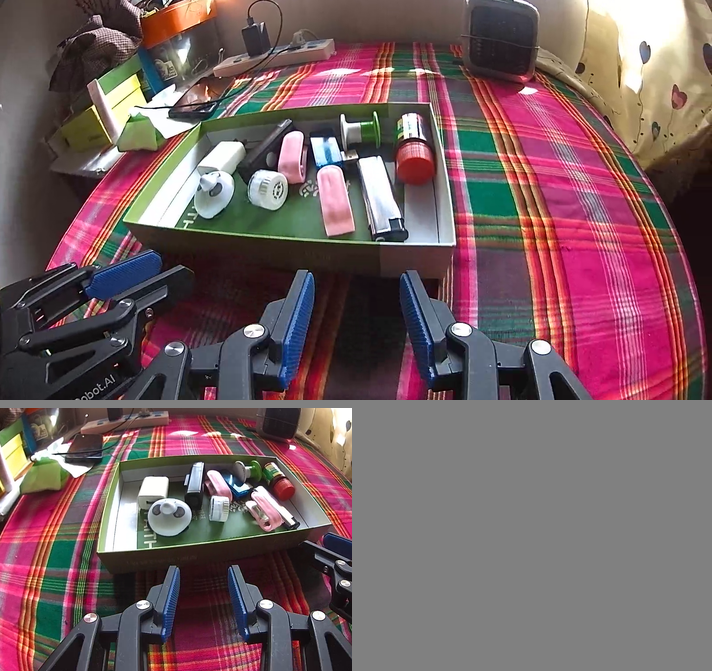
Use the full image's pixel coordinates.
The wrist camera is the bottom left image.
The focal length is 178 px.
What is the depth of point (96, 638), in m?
0.054
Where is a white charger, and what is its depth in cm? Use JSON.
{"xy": [153, 490], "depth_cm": 19.4}
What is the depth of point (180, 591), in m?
0.147
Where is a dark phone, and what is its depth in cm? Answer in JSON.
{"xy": [84, 447], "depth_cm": 27.3}
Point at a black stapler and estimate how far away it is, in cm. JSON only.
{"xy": [195, 483], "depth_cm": 19.9}
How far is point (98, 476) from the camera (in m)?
0.246
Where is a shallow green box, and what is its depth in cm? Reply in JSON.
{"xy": [110, 513], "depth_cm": 16.8}
